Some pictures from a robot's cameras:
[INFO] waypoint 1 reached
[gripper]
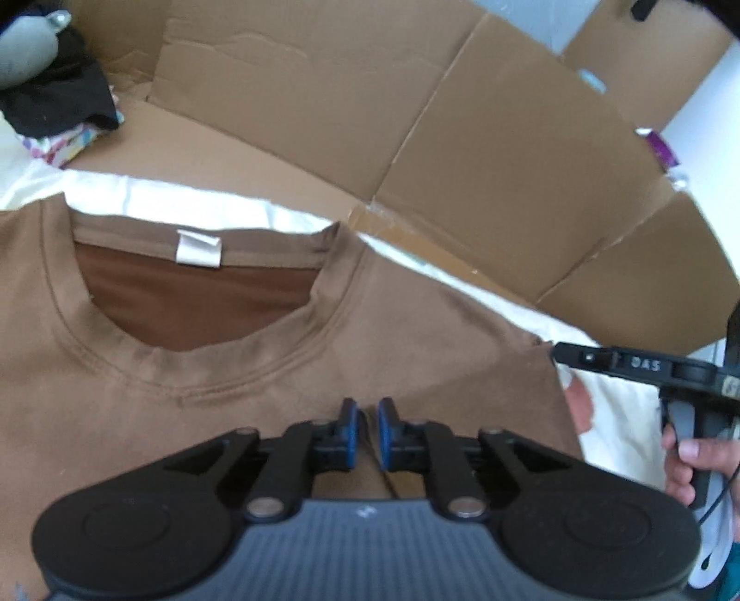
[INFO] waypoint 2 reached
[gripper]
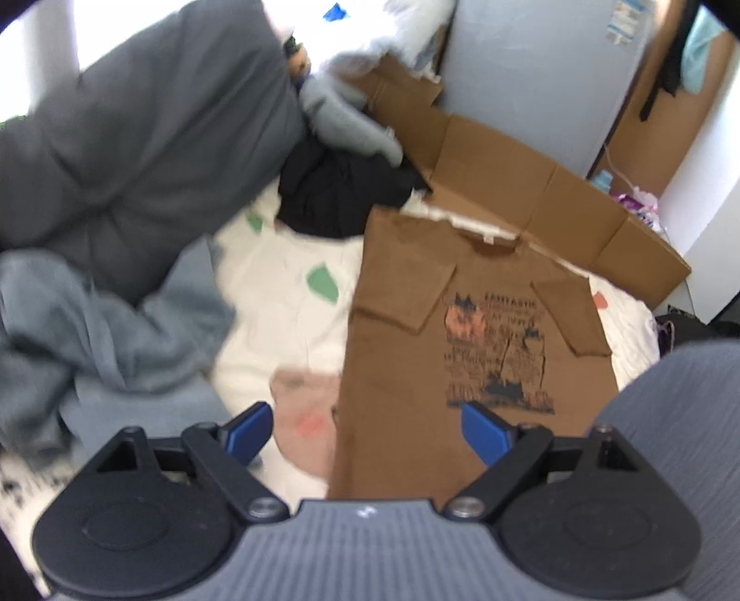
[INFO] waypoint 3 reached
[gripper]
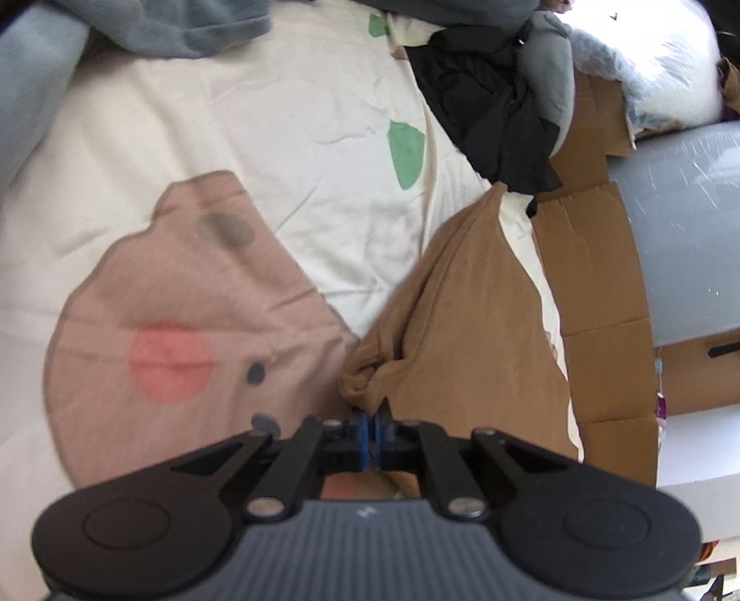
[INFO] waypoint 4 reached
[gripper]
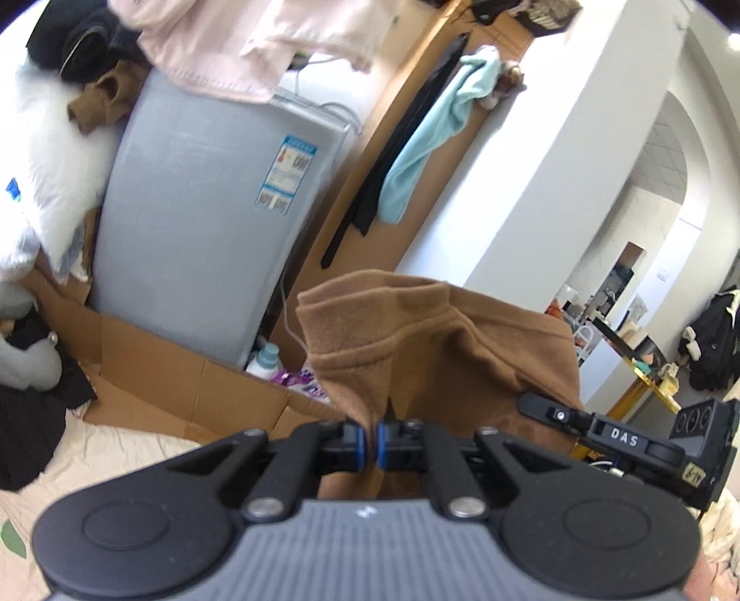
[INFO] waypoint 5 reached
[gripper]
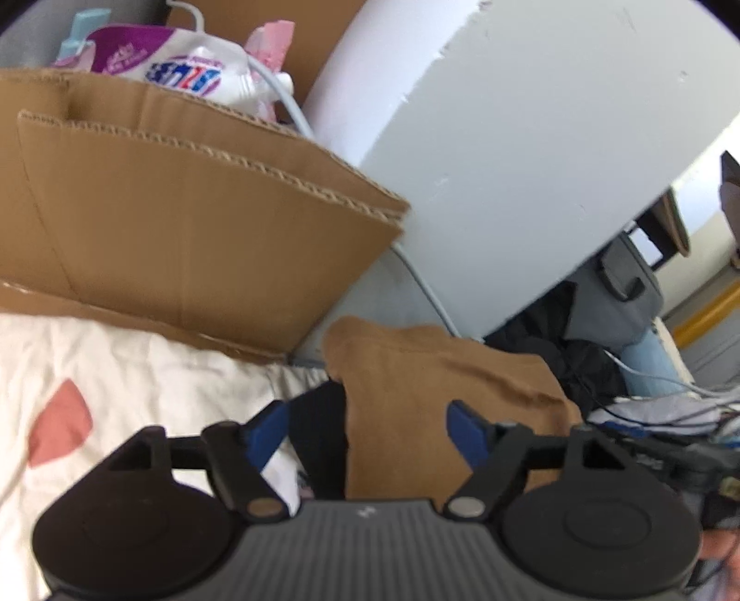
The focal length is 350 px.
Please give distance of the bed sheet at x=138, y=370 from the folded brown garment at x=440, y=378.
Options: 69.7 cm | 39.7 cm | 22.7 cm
22.7 cm
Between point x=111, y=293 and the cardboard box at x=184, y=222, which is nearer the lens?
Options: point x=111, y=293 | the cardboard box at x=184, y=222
the cardboard box at x=184, y=222
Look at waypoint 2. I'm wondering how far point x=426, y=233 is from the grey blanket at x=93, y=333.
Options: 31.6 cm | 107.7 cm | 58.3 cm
58.3 cm
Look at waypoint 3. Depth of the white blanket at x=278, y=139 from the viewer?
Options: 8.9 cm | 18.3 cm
18.3 cm
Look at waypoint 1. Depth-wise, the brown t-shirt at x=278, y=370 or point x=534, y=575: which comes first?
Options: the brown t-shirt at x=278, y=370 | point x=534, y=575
point x=534, y=575
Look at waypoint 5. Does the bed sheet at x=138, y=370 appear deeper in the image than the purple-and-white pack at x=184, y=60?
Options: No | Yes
Yes
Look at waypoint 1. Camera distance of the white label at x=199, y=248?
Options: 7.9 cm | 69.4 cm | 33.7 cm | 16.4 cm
16.4 cm
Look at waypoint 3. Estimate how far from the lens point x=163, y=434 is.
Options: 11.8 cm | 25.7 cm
11.8 cm
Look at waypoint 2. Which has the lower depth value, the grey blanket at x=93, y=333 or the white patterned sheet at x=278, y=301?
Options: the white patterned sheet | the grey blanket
the grey blanket
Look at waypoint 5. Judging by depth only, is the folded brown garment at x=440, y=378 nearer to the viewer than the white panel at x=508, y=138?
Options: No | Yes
No
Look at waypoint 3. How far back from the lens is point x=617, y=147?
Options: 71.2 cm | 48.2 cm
48.2 cm
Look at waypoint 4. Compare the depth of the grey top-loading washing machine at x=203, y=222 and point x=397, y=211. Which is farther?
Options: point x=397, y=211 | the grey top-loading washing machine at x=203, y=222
point x=397, y=211
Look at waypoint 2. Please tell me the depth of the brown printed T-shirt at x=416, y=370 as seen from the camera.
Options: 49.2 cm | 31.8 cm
49.2 cm
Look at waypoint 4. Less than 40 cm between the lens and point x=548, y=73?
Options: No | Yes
No
